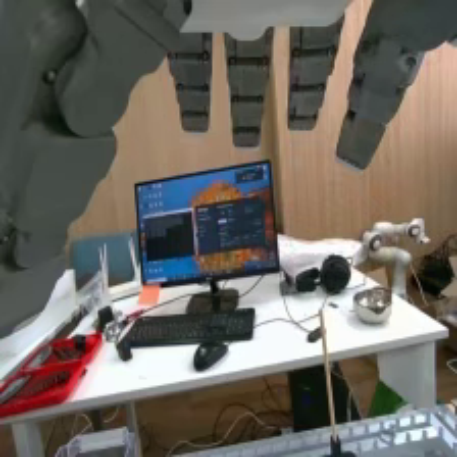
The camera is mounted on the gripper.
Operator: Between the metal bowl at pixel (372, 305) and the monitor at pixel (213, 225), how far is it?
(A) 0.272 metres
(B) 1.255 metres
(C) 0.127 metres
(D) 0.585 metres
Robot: D
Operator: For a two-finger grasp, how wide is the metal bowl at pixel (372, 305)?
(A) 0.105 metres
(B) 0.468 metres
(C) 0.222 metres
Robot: A
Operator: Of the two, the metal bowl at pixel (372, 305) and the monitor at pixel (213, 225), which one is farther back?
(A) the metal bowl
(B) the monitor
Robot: B
